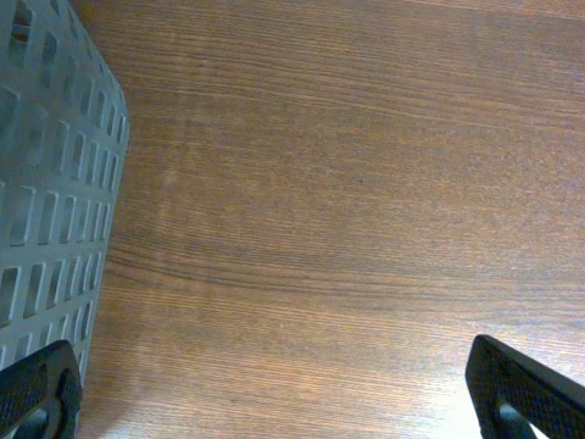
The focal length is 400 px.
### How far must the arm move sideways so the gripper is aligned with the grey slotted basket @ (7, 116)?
I'd say 12.1 centimeters left.

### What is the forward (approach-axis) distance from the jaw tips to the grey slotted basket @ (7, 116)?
About 10.9 centimeters along the axis.

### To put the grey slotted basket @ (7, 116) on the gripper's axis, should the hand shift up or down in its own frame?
Go up.

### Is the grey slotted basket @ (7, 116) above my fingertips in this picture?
Yes.

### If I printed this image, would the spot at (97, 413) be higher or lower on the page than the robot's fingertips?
The spot at (97, 413) is lower in the image.

